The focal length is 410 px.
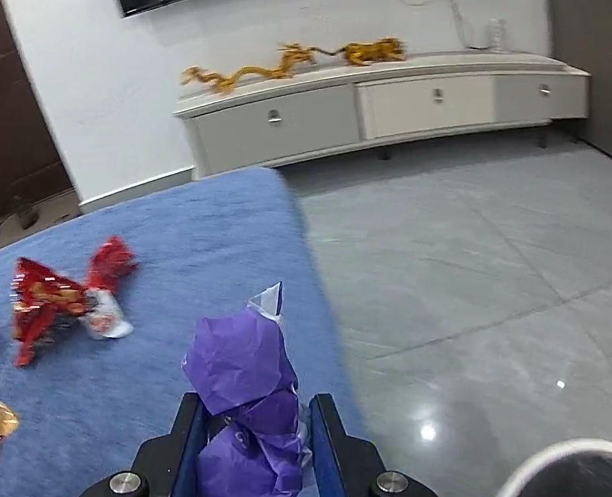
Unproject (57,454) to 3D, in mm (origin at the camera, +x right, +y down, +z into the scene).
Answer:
(-161, 132, 204)

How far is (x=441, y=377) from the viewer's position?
0.751 metres

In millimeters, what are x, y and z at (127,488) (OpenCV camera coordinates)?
(-34, 46, 64)

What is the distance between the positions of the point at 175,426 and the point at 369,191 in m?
1.412

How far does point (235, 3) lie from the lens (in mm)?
1381

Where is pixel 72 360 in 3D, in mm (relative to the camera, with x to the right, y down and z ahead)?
(-187, 86, 278)

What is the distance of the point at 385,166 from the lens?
5.301 feet

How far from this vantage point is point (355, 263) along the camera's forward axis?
1.110 metres

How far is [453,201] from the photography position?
4.343 feet

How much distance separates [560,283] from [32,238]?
115.2 cm

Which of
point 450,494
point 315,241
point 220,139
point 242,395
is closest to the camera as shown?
point 242,395

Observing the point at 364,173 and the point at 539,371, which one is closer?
the point at 539,371

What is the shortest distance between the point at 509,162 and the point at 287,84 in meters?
0.942

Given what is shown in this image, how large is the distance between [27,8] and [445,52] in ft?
5.853

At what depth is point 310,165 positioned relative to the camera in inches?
68.02

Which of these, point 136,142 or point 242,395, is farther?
point 136,142

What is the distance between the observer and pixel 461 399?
700 mm

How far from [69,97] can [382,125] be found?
1.275 metres

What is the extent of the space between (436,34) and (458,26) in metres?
0.125

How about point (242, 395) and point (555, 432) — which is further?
point (555, 432)

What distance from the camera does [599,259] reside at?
96.6cm

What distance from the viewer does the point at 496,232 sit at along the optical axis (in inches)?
44.83

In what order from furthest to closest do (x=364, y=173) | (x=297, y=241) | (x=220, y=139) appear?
(x=364, y=173) → (x=220, y=139) → (x=297, y=241)
